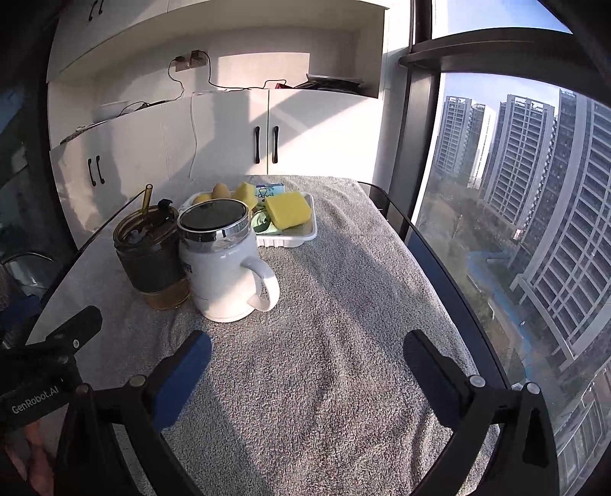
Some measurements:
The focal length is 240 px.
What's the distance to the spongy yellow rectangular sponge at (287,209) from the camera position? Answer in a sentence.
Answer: Judging by eye, the spongy yellow rectangular sponge at (287,209) is 38.0 centimetres from the camera.
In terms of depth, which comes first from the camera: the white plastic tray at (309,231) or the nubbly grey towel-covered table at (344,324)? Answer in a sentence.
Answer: Looking at the white plastic tray at (309,231) and the nubbly grey towel-covered table at (344,324), the camera sits closer to the nubbly grey towel-covered table.
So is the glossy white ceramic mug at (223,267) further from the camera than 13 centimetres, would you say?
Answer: Yes
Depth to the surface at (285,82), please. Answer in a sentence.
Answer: In camera coordinates, the surface at (285,82) has a depth of 76.9 centimetres.
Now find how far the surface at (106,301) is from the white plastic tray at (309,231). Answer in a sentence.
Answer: Going straight from the white plastic tray at (309,231) to the surface at (106,301) covers 34.9 centimetres.
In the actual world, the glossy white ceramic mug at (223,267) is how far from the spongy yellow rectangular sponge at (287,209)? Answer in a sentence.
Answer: The vector from the glossy white ceramic mug at (223,267) to the spongy yellow rectangular sponge at (287,209) has a length of 19.9 centimetres.
